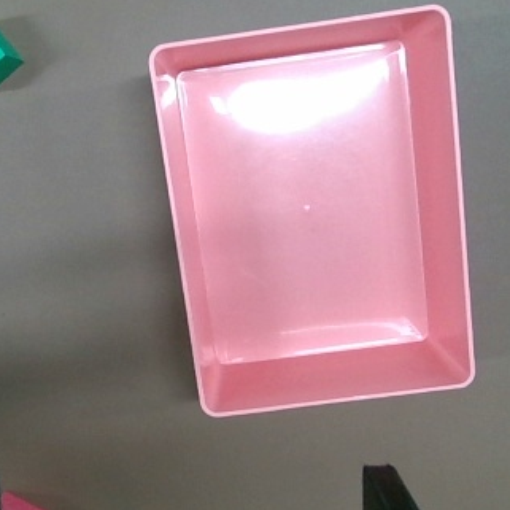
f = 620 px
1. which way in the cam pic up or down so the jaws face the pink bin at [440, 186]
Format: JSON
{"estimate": "up"}
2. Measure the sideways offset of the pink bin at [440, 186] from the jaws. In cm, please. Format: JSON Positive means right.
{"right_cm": 20.7}
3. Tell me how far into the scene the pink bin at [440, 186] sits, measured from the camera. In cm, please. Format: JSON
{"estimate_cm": 54.3}
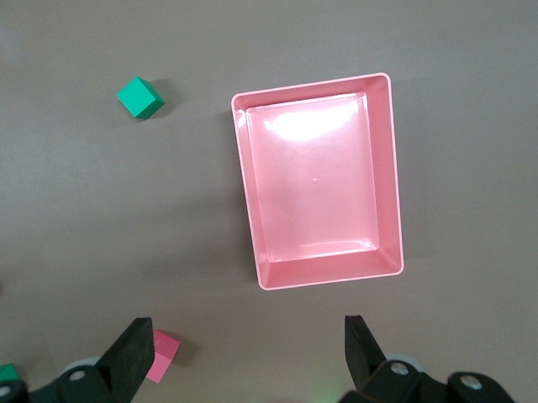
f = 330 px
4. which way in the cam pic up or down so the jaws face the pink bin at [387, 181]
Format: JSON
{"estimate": "up"}
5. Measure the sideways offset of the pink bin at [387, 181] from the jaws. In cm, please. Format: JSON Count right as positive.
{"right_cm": 20.9}
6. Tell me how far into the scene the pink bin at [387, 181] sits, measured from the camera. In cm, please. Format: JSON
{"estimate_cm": 54.5}
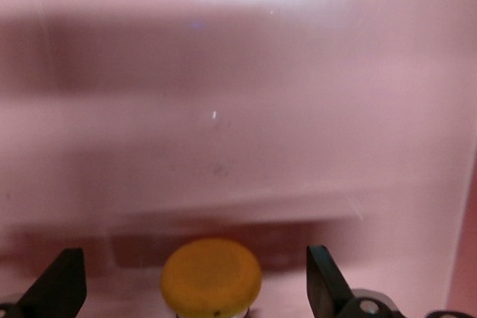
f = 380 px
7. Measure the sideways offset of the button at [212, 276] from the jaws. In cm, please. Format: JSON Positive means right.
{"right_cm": 0.7}
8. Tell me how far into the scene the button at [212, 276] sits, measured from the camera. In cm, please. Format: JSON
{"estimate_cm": 14.0}
